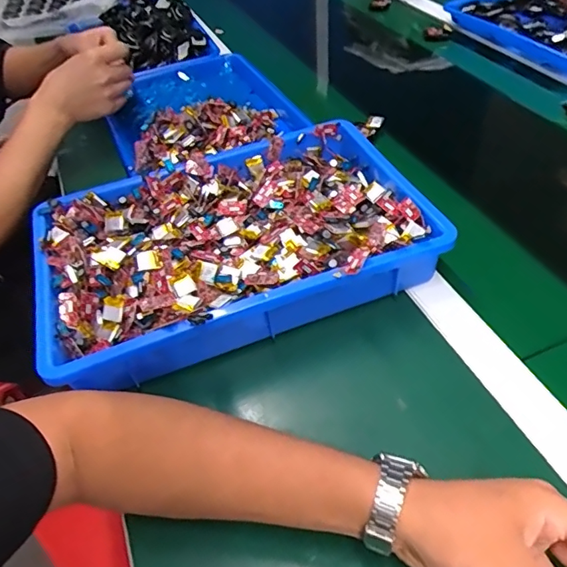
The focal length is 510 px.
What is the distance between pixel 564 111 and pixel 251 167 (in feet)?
1.493

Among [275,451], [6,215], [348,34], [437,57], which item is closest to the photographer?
[275,451]

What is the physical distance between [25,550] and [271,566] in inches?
35.84

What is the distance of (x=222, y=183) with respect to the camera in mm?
577

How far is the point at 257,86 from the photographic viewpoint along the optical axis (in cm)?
80.3

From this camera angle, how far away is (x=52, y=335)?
43.2 centimetres

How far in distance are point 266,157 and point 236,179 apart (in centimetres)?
4.6

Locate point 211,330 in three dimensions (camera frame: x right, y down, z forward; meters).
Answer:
(-0.059, 0.039, 0.418)

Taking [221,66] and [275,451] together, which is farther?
[221,66]

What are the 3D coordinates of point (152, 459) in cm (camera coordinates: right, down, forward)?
(-8.4, 11.3, 32.8)

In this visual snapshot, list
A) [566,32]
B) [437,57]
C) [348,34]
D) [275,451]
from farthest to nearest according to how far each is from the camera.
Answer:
[348,34] > [437,57] > [566,32] > [275,451]

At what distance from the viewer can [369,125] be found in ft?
2.245

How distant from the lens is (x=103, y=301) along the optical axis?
454mm

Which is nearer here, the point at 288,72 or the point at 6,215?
the point at 6,215

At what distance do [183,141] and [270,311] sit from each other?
317 mm

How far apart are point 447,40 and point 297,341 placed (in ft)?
2.296

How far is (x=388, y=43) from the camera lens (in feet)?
3.861

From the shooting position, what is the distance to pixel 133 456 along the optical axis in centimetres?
32.9

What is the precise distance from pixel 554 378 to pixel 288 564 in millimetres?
353

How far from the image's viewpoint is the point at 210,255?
0.484 m

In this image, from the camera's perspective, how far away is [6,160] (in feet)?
2.143

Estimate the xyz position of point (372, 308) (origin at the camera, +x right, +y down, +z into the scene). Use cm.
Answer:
(8.4, 2.4, 48.5)

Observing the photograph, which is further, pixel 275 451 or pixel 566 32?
pixel 566 32
